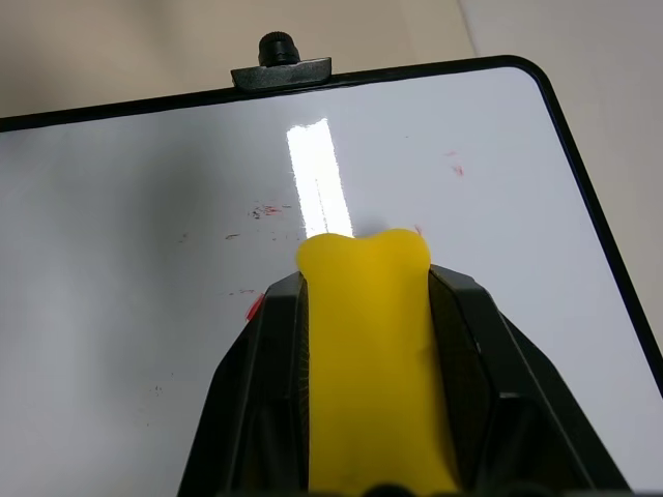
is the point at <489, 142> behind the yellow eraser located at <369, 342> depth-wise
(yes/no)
Yes.
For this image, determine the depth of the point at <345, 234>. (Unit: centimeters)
It's about 11.8 cm away.
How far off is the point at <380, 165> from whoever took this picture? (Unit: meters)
It's 0.122 m away.
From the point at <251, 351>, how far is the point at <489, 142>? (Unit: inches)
Best guess: 3.9 in.
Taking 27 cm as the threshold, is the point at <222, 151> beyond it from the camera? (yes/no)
No.
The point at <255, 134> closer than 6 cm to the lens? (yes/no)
No.
